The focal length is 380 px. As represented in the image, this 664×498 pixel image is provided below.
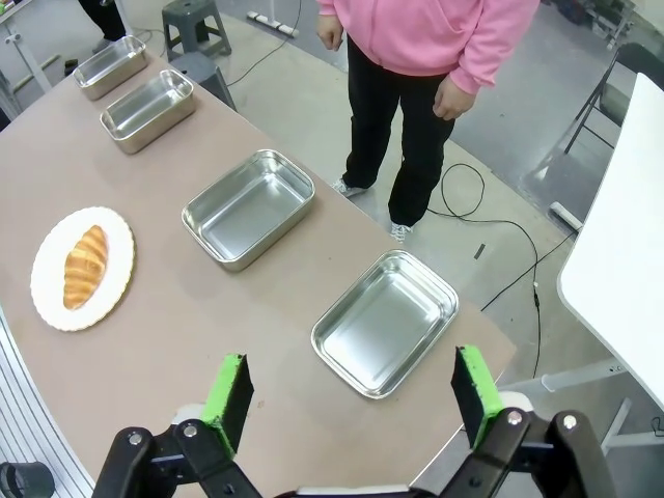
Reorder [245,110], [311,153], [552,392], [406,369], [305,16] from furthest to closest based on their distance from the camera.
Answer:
[305,16]
[245,110]
[311,153]
[552,392]
[406,369]

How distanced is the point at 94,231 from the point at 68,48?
8.503ft

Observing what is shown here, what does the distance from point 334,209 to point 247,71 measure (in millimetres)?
1901

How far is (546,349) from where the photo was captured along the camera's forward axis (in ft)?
4.610

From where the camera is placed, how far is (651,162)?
0.719 meters

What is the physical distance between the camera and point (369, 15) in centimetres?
69.8

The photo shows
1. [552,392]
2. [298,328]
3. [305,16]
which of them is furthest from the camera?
[305,16]

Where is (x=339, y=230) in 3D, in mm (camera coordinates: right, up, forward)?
(11, 40, 583)

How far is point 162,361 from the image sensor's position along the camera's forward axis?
1.597 ft

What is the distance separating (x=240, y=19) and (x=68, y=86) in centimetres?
208.0

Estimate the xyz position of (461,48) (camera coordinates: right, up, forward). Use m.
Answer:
(0.279, 0.453, 0.696)

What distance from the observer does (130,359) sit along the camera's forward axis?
484 millimetres

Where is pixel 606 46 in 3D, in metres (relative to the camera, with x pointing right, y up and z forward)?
(2.733, 2.102, 2.582)

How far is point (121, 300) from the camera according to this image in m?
0.521

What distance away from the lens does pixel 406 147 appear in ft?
3.892

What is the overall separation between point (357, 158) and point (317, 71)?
99.1cm

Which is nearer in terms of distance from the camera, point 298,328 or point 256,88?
point 298,328

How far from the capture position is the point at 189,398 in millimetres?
467

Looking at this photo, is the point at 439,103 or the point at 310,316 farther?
the point at 439,103

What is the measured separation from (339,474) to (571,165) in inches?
84.29

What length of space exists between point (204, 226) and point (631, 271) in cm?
80.1

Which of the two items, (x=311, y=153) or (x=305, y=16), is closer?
(x=311, y=153)

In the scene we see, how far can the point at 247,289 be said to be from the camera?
537 mm
